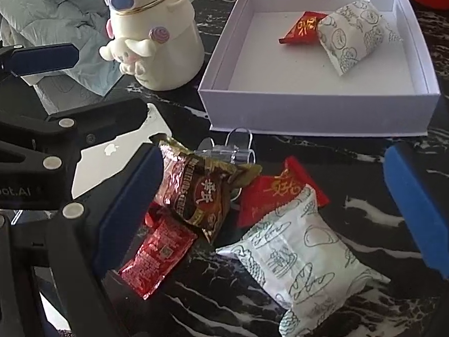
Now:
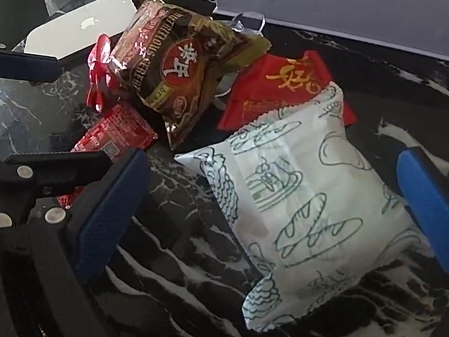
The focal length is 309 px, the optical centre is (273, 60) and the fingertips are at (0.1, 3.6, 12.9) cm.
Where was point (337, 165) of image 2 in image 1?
[315, 246]
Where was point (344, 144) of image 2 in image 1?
[318, 231]
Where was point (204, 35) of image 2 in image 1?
[217, 171]
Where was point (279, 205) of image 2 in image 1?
[287, 273]
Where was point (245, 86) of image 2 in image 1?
[250, 197]
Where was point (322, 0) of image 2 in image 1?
[292, 116]
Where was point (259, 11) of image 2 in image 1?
[246, 127]
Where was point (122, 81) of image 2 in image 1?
[166, 208]
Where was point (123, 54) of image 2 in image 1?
[163, 192]
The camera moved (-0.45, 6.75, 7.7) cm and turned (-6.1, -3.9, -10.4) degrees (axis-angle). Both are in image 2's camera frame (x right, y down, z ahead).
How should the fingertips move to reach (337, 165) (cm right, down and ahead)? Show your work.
Same point in image 1: (315, 246)
Lens distortion: too large to triangulate
Depth by eye: about 10.9 cm
Right of the camera: about 2.4 cm
Down from the camera: about 3.9 cm
Offset = (right, down, depth) - fingertips = (2.4, 3.9, 10.9) - (0.1, 3.6, 12.9) = (2.3, 0.3, -2.0) cm
Between the fingers? maybe
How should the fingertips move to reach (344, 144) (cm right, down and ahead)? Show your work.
Same point in image 1: (318, 231)
Lens distortion: too large to triangulate
Depth by eye: about 12.0 cm
Right of the camera: about 2.9 cm
Down from the camera: about 3.4 cm
Offset = (right, down, depth) - fingertips = (2.9, 3.4, 12.0) - (0.1, 3.6, 12.9) = (2.8, -0.2, -0.9) cm
Between the fingers? maybe
